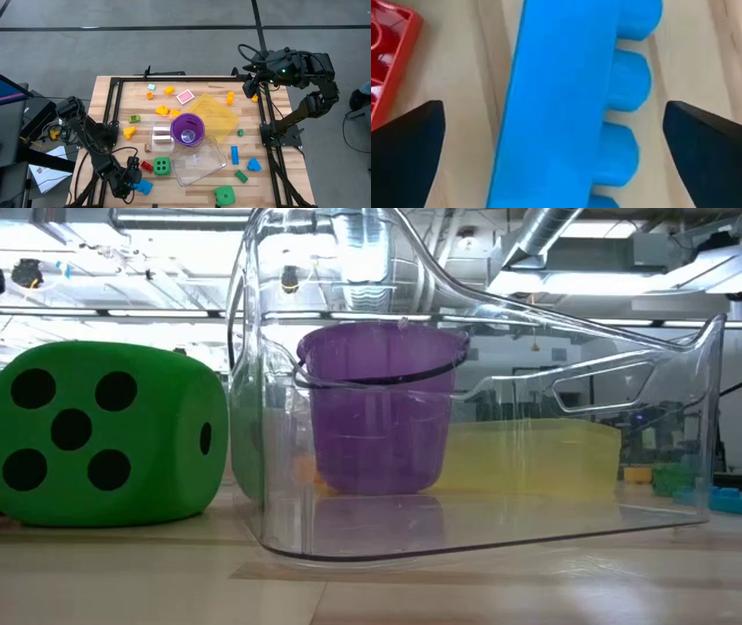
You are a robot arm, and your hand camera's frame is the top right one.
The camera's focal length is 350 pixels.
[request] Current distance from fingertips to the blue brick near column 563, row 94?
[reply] 2.8 cm.
